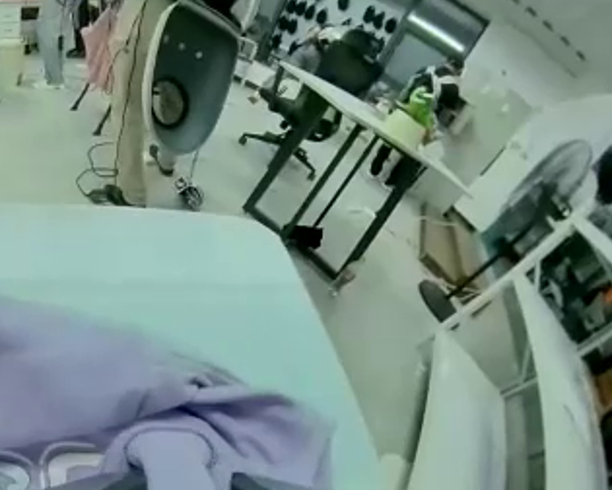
<question>Is it the spot at x=309, y=378 or the spot at x=432, y=191 that's closer to the camera?</question>
<answer>The spot at x=309, y=378</answer>
<question>Looking at this photo, is the spot at x=14, y=164 farther from the camera than the spot at x=393, y=304?</question>
<answer>No</answer>
<question>Depth check: is the spot at x=306, y=350 in front of the spot at x=422, y=475 from the camera's point of view?</question>
<answer>Yes</answer>
<question>What depth does the camera see the spot at x=255, y=345 at? Roughly is fine.</question>
<answer>218 millimetres</answer>
<question>what is distance between the spot at x=14, y=164 and the spot at x=309, y=378
Roughly is fine.</question>
<answer>1768 millimetres</answer>
